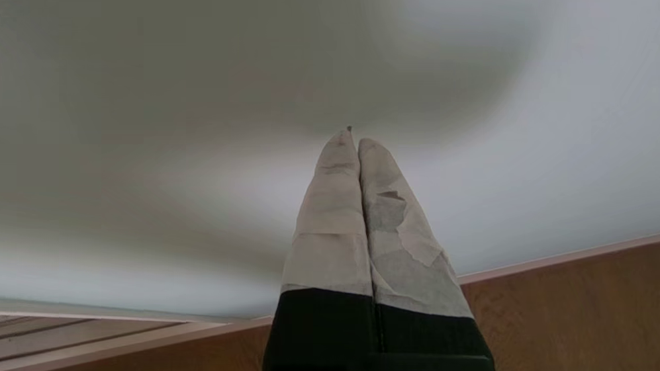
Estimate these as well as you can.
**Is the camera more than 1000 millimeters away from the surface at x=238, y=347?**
No

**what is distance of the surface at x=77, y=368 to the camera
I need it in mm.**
872

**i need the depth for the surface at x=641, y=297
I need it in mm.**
867

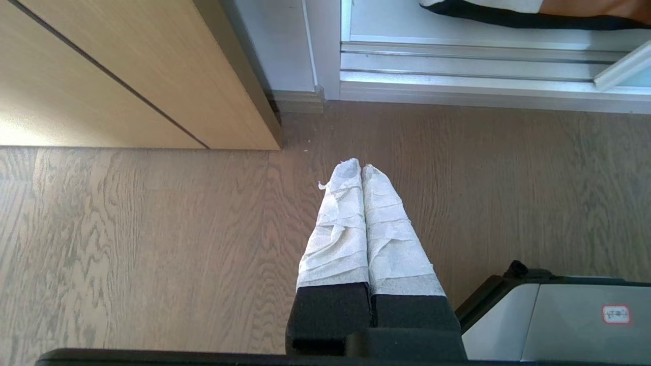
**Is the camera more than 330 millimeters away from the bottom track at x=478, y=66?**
Yes

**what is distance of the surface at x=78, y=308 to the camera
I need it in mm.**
680

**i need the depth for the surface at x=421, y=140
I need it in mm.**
736

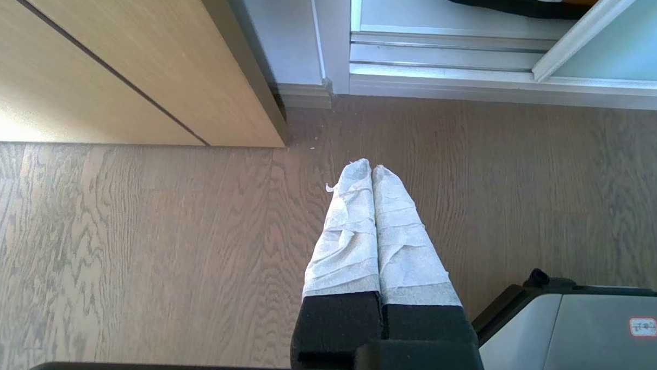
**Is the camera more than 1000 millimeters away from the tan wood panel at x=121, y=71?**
No

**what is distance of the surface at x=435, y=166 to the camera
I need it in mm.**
722

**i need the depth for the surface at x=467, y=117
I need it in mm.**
741

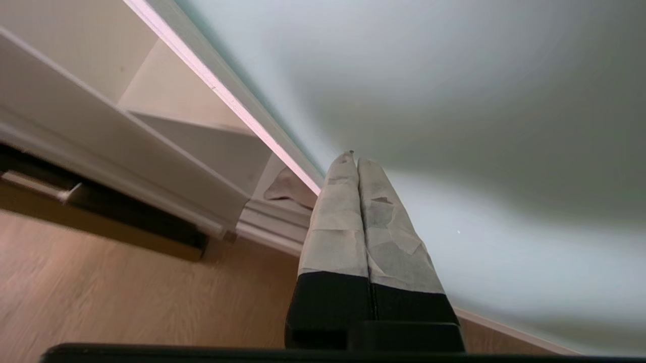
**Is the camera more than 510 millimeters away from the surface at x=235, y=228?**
Yes

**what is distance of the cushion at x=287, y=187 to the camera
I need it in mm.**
777

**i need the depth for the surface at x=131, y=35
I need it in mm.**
591

